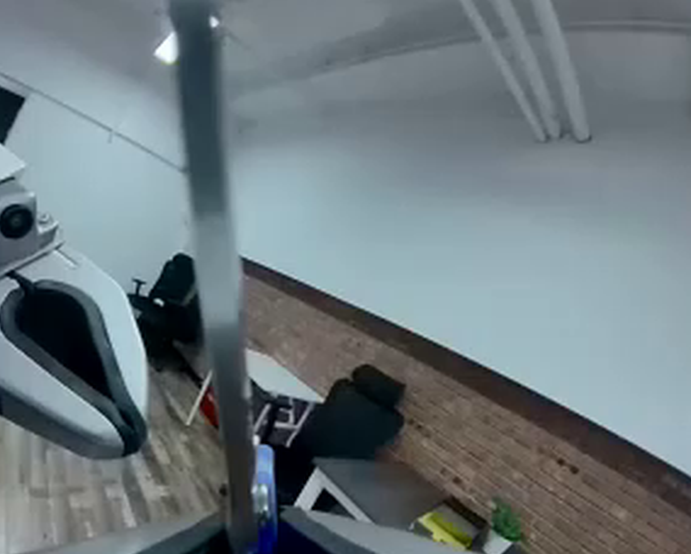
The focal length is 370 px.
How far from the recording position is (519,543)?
1.458 meters

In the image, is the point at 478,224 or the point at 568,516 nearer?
the point at 568,516

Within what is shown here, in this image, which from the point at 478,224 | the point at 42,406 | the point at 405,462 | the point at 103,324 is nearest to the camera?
the point at 42,406

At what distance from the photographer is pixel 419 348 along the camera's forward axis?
2.225m

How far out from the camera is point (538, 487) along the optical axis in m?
1.542

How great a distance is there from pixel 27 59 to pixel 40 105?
54.8 centimetres

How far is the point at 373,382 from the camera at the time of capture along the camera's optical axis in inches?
85.09

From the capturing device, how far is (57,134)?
10.420ft

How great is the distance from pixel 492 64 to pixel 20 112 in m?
4.368

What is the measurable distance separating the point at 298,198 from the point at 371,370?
1.797m

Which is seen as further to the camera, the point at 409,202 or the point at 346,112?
the point at 346,112

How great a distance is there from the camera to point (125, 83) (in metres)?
3.559

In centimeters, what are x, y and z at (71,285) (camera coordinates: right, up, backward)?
(-13.6, -0.1, -15.3)

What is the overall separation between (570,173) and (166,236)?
4.087 m

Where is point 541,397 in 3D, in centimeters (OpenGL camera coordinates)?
(99.0, -56.2, -172.6)

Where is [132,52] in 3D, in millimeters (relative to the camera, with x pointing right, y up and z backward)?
(-2282, 2701, -3507)

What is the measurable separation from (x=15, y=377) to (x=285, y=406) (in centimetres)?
223.7

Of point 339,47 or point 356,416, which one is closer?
point 356,416

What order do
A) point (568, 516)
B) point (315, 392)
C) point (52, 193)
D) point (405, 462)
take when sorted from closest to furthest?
point (568, 516), point (405, 462), point (315, 392), point (52, 193)

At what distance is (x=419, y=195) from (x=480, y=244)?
0.589 meters

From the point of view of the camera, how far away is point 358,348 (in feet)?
8.141

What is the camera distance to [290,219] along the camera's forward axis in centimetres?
327.3

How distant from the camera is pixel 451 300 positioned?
208.2 cm
